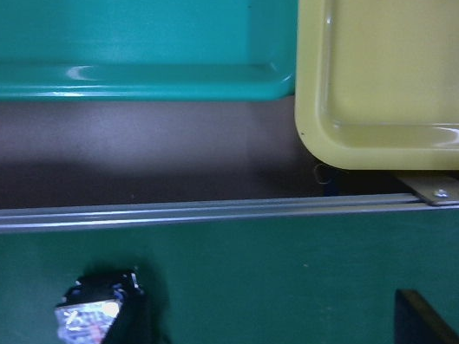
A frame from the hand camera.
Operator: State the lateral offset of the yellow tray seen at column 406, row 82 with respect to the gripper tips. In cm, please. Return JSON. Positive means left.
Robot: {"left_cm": -9.8}
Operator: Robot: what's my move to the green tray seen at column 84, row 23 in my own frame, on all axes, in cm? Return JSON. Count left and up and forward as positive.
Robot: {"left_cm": 11.0, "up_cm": 13.0, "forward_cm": 10.8}
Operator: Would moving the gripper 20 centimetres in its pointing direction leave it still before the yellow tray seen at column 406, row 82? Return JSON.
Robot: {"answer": false}
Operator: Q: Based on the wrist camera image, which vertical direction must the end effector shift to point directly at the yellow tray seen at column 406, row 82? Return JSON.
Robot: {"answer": "up"}
